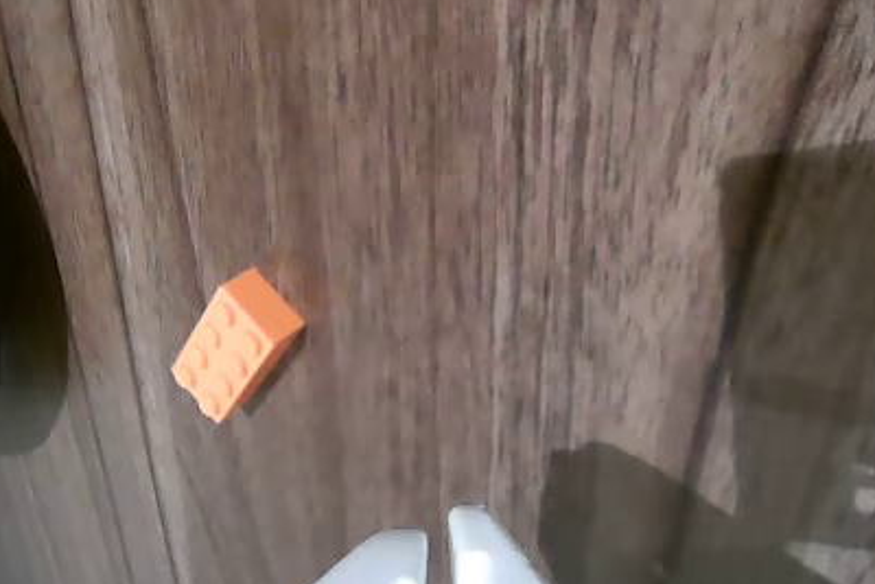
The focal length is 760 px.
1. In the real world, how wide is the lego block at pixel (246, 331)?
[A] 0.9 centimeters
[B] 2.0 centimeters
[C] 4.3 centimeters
B
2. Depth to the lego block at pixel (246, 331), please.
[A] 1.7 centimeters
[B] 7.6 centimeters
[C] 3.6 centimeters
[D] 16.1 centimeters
D
